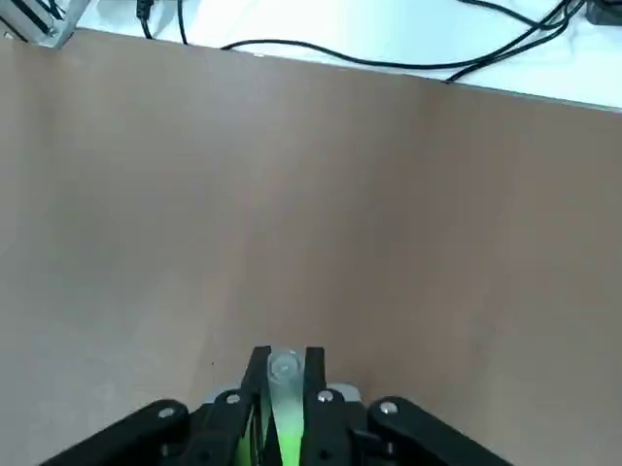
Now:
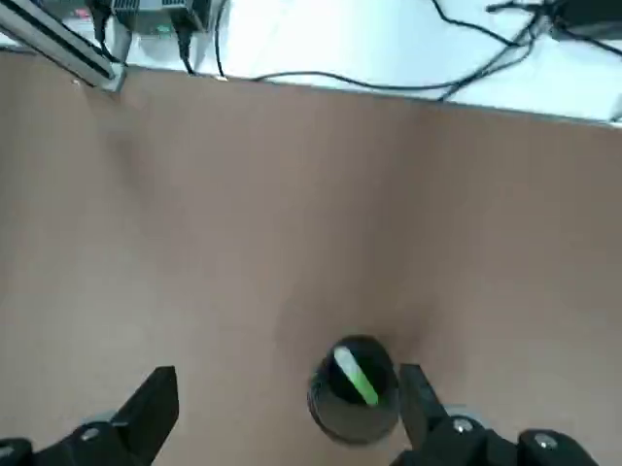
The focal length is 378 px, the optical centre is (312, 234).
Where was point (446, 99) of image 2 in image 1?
[457, 81]
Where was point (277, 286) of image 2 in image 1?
[207, 302]
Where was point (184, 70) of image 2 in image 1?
[141, 36]
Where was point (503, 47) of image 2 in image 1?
[529, 27]
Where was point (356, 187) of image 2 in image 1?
[333, 175]
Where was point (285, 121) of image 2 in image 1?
[251, 94]
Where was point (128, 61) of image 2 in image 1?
[79, 24]
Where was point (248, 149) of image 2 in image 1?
[200, 122]
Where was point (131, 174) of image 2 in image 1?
[46, 143]
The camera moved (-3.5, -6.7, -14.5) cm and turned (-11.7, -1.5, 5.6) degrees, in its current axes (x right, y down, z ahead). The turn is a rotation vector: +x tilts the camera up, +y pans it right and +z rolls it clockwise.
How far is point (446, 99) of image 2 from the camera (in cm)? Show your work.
Same point in image 1: (457, 81)
Lens distortion: small
With the camera's turn undone = (457, 81) rotated by (11.7, 1.5, -5.6) degrees = (465, -37)
Disparity in y = -37 - 99 = -136 px
Pixels from centre = -37 - 234 = -271 px
Depth = (focal length * move down - pixels from centre * move ahead) / disparity = (378 * (-6.7) - (-271) * (-14.5)) / (-136) = (-2532.6 - 3929.5) / (-136) = -6462.1 / (-136) = 47.5 cm
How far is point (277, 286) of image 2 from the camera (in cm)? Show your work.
Same point in image 1: (207, 302)
Lens distortion: small
With the camera's turn undone = (207, 302) rotated by (11.7, 1.5, -5.6) degrees = (223, 233)
Disparity in x = 223 - 277 = -54 px
Pixels from centre = 223 - 312 = -89 px
Depth = (focal length * move right - pixels from centre * move ahead) / disparity = (378 * (-3.5) - (-89) * (-14.5)) / (-54) = (-1323 - 1290.5) / (-54) = -2613.5 / (-54) = 48.4 cm
